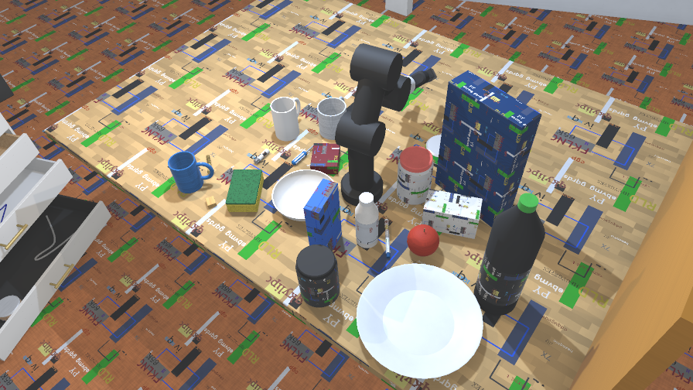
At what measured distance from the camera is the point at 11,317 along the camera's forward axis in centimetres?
169.9

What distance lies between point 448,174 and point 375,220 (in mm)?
237

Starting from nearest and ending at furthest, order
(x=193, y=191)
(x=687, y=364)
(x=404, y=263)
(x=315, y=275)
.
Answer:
1. (x=315, y=275)
2. (x=404, y=263)
3. (x=193, y=191)
4. (x=687, y=364)

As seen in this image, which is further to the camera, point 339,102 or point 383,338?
point 339,102

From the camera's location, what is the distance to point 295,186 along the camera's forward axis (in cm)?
127.9

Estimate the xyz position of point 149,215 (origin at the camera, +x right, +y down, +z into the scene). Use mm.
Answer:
(-799, 83, 2097)

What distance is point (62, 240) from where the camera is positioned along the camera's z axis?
6.620ft

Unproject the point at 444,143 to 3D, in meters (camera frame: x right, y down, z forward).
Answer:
(0.222, -0.117, 1.170)

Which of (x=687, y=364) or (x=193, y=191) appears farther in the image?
(x=687, y=364)

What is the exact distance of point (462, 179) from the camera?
118.4cm

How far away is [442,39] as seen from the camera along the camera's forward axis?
169.4cm

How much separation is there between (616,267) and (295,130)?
2.750ft

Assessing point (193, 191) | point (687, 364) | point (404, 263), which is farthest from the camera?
point (687, 364)

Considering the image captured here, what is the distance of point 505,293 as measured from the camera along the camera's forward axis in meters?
0.979

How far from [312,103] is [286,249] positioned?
1.693 feet

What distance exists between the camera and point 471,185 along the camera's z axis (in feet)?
3.832

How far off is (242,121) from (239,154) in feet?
0.430

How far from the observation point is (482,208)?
1180mm

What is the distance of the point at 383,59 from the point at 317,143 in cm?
37.7

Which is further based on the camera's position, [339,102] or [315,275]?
[339,102]

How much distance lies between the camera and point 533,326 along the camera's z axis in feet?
3.370

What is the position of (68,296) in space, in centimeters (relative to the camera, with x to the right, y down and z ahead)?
(-100.4, 36.7, 186.4)

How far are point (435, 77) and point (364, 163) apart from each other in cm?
34.7
